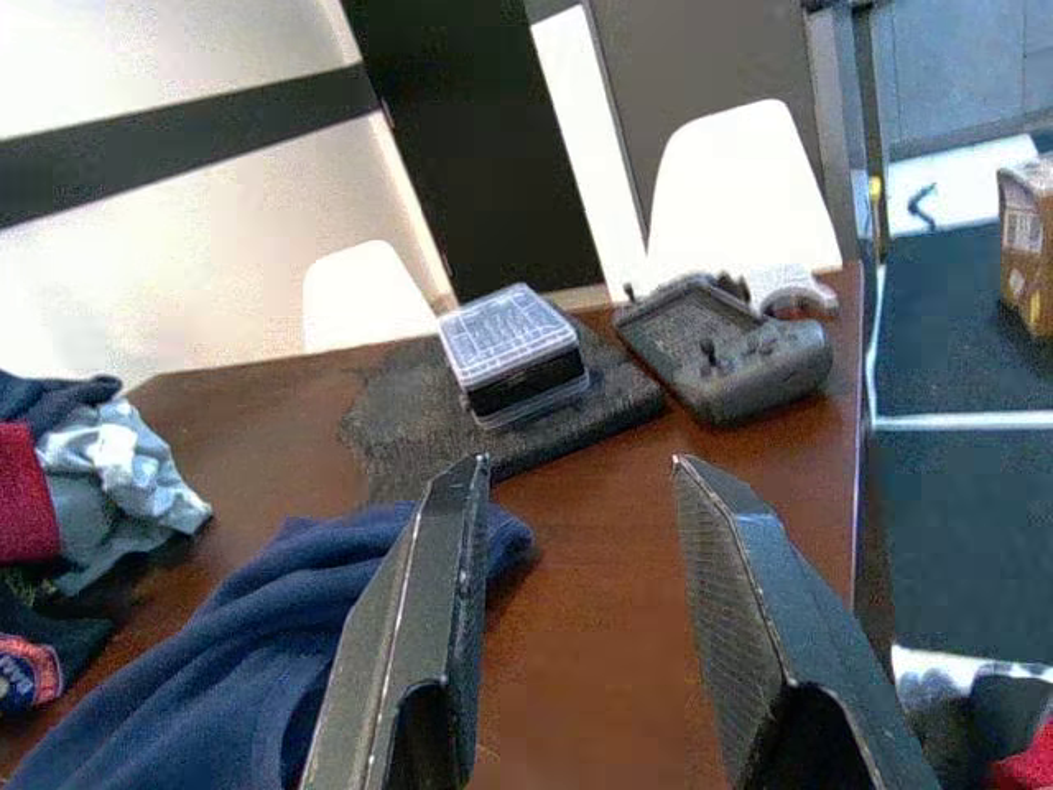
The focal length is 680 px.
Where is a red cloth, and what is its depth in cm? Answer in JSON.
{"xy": [27, 511], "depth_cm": 40.7}
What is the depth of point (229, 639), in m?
0.300
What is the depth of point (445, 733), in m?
0.066
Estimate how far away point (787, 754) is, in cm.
7.0
